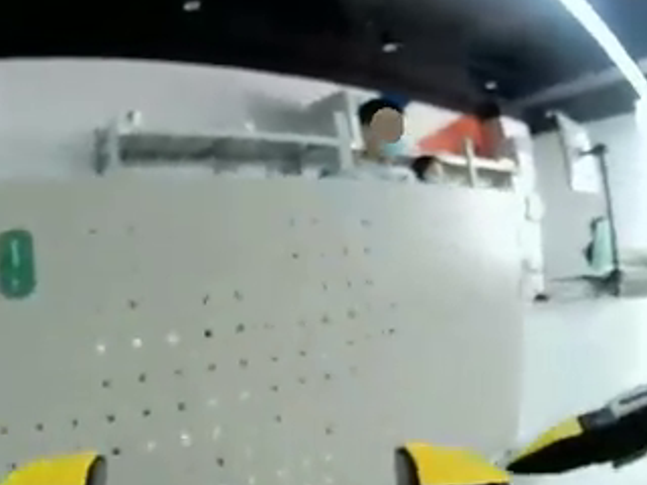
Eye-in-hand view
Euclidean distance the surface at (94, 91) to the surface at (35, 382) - 2.69 metres
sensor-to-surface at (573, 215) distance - 4.54 metres
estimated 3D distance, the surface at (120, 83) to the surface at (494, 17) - 2.90 metres
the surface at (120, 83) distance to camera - 2.44 metres
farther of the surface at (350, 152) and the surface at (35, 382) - The surface at (350, 152)
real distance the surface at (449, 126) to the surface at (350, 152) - 1.98 metres
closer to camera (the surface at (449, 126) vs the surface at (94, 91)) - The surface at (94, 91)
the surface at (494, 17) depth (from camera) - 2.97 metres
